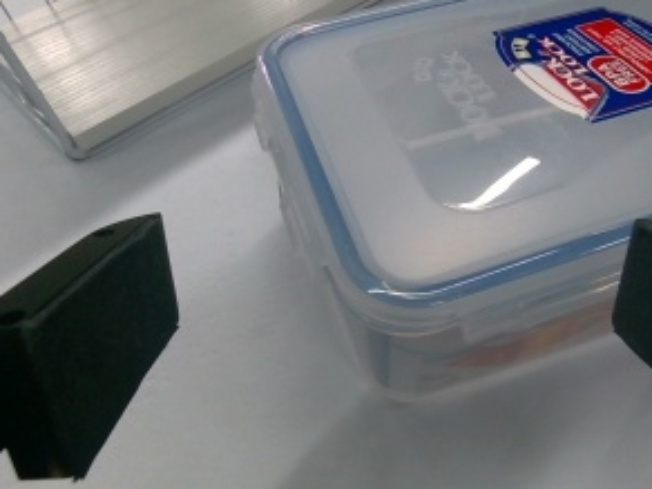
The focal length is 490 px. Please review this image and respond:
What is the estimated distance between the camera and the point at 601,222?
0.11 meters

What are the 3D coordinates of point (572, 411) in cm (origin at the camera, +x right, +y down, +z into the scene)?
(7.6, 5.1, 14.3)

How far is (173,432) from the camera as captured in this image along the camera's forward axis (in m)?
0.15

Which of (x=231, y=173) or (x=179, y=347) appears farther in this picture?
(x=231, y=173)

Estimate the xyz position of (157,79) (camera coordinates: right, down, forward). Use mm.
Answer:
(-87, -86, 258)

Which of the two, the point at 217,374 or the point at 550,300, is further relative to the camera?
the point at 217,374

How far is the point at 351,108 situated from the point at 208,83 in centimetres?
13.8

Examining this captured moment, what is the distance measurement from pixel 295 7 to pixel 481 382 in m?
0.25

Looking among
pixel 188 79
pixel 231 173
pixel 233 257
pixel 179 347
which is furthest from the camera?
pixel 188 79

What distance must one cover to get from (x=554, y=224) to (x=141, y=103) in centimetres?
20.6

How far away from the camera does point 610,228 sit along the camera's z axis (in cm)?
10.9

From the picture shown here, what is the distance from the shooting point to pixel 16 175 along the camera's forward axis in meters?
0.24

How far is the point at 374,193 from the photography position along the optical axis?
0.433 feet

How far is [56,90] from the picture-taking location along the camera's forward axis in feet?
0.86

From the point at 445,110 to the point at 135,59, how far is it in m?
0.20

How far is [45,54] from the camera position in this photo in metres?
0.29

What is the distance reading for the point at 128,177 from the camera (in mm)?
233

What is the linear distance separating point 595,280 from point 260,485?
0.11 metres

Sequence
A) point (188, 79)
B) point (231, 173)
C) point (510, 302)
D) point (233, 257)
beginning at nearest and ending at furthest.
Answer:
point (510, 302) → point (233, 257) → point (231, 173) → point (188, 79)

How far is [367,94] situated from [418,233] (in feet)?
0.19

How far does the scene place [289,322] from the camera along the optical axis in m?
0.17

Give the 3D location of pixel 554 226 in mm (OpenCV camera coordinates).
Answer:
(59, -5, 120)
